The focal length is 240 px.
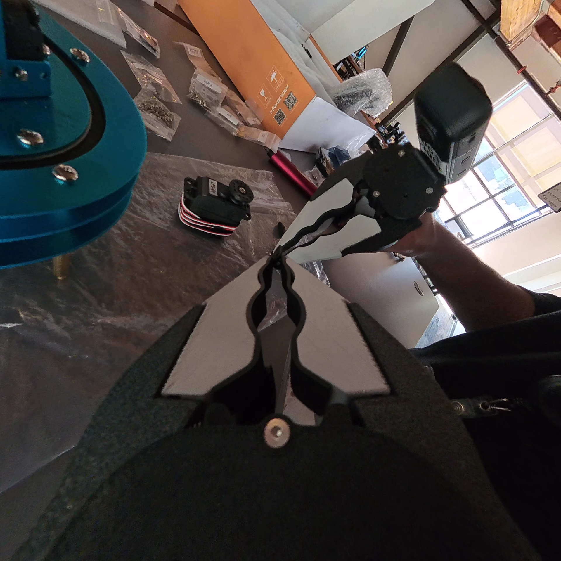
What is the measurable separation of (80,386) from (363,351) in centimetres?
13.1

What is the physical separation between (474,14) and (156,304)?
281.21 inches

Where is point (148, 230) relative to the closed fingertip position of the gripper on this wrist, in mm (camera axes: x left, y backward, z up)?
(95, -18, 22)

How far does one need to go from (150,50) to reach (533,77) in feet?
20.844

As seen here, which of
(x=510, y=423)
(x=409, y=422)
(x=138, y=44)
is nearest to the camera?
(x=409, y=422)

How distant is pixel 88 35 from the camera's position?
218 millimetres

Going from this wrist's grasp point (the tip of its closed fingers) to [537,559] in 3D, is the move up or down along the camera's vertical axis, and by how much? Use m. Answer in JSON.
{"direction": "down", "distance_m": 0.061}

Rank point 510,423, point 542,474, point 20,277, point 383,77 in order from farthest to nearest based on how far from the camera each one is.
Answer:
point 383,77 → point 510,423 → point 542,474 → point 20,277

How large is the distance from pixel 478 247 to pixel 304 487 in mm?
6003

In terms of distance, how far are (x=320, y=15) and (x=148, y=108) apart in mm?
552

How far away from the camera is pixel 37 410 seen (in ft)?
0.332

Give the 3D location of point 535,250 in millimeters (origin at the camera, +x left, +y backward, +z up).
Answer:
(-4497, -4156, 529)

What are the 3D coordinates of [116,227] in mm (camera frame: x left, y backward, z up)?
(109, -157, 35)

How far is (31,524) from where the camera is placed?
0.290ft

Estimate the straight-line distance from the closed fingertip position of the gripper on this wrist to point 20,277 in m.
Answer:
0.134

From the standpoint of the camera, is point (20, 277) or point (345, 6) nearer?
point (20, 277)

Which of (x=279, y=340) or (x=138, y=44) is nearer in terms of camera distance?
(x=279, y=340)

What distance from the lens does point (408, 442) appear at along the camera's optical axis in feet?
0.176

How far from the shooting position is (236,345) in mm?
77

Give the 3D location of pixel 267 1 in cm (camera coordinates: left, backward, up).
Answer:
(2.4, -44.4, 52.7)

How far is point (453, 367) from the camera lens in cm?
25.4

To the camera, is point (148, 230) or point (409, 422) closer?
point (409, 422)

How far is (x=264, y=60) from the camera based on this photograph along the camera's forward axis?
32.8 cm

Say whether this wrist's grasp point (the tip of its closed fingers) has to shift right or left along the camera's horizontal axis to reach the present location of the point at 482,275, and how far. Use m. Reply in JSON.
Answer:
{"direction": "right", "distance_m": 0.258}

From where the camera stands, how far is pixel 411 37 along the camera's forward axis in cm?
475.3

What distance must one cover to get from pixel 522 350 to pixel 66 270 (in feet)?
1.245

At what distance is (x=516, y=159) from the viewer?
4240mm
